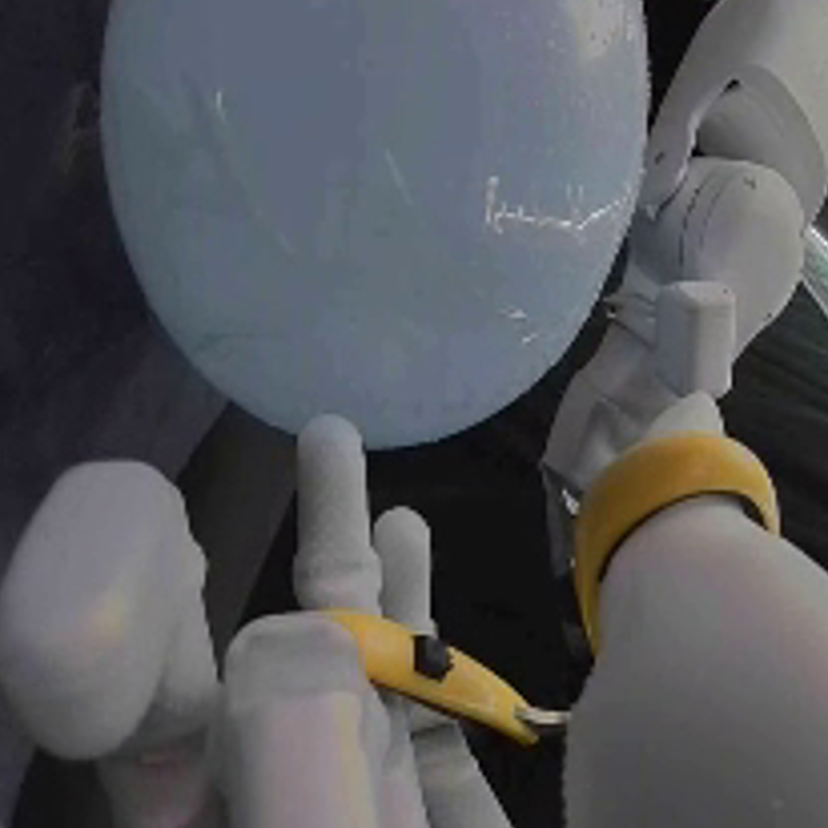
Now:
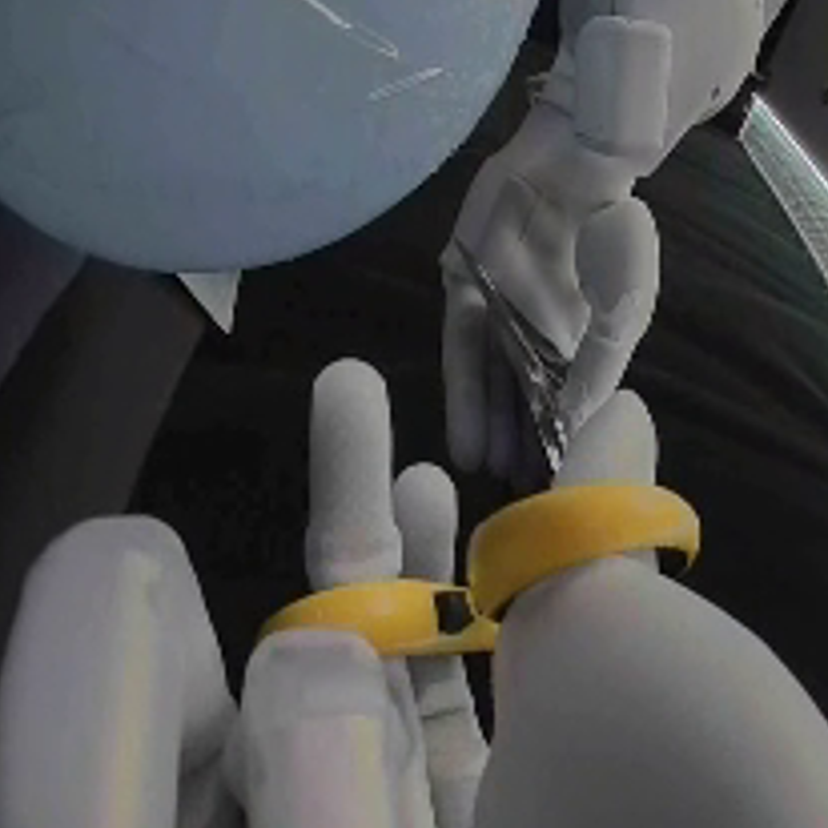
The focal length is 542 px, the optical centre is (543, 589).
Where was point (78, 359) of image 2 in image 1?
[216, 493]
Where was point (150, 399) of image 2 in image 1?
[267, 529]
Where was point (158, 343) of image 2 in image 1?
[275, 480]
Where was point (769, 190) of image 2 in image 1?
[818, 310]
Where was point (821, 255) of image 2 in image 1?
out of view
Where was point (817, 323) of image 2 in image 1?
out of view
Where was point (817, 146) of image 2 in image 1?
out of view
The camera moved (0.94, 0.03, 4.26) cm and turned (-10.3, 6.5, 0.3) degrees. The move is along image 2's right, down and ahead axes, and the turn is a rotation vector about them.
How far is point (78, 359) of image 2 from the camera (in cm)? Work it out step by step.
In image 1: (216, 493)
Lens distortion: too large to triangulate
Estimated depth ≈ 19.4 cm
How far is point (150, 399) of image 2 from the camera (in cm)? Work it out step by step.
In image 1: (267, 529)
Lens distortion: too large to triangulate
Estimated depth ≈ 28.2 cm
